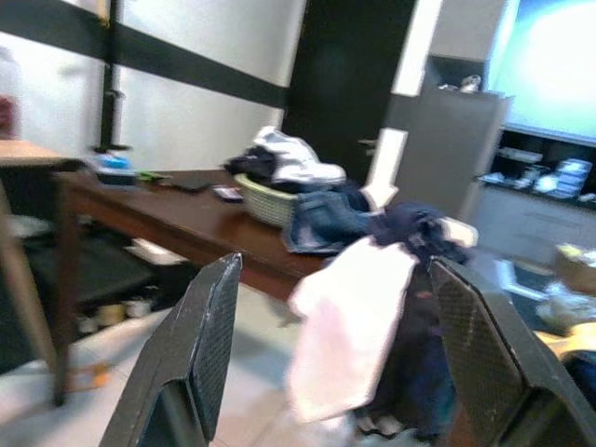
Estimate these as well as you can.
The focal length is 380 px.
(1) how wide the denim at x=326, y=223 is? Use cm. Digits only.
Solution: 15.6
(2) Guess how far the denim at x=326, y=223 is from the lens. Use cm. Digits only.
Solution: 74.8
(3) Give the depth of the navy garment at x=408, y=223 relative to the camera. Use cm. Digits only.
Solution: 69.1
